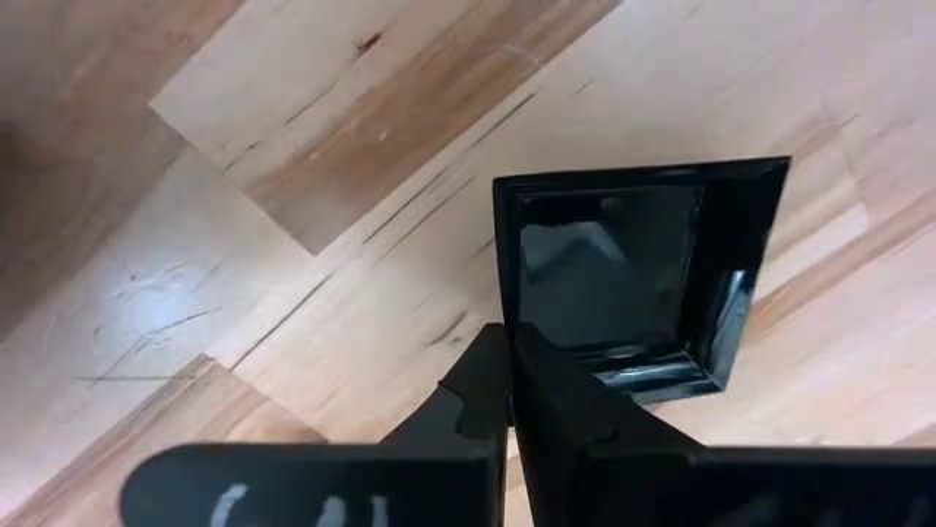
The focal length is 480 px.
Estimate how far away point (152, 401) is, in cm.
12.0
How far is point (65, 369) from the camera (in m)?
0.113
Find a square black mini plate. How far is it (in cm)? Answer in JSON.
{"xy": [632, 243], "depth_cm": 11.4}
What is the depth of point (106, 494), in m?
0.133
